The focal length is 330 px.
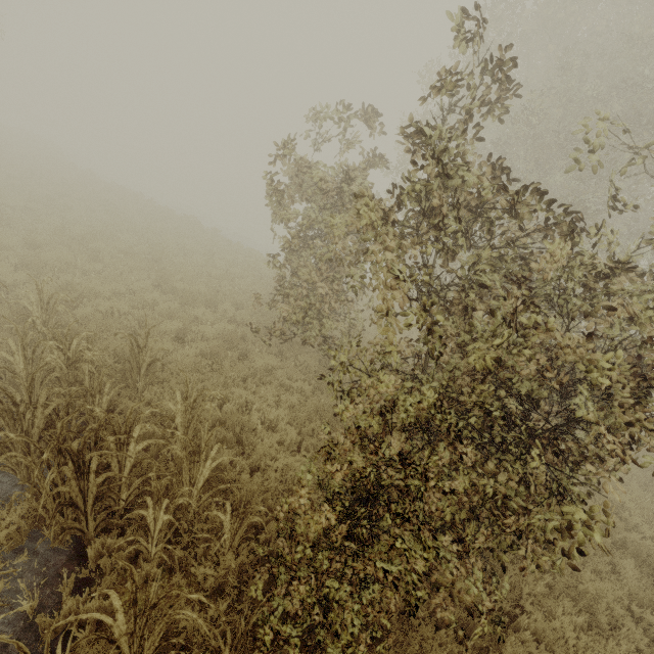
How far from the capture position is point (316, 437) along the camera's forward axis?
613 cm

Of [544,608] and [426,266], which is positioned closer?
[426,266]

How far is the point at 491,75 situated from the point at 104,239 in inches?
513

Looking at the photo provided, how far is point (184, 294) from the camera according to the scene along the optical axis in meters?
9.62

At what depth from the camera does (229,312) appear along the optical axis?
32.6 feet

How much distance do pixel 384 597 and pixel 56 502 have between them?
130 inches

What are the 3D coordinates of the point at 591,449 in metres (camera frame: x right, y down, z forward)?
(2.86, 1.32, 3.54)

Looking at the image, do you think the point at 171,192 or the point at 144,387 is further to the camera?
the point at 171,192

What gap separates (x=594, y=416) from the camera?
241 cm

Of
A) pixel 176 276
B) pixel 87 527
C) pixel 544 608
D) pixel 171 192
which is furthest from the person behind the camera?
pixel 171 192

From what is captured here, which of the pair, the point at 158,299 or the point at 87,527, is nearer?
the point at 87,527

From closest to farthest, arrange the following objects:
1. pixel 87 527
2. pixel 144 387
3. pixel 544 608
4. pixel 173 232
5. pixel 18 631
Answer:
pixel 18 631
pixel 87 527
pixel 544 608
pixel 144 387
pixel 173 232

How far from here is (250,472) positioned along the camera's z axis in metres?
5.52

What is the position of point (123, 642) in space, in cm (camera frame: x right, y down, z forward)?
(-162, 251, 261)

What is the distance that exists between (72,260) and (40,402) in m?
7.98

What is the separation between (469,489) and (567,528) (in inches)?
33.4

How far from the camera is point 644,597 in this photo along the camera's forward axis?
5027mm

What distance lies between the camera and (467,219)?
404 centimetres

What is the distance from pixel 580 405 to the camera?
2.40m

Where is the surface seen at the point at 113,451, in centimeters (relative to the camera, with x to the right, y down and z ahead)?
(-251, 146, 385)

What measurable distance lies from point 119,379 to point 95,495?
103 inches

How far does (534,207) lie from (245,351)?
7157 mm

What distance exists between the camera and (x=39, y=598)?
3406 mm
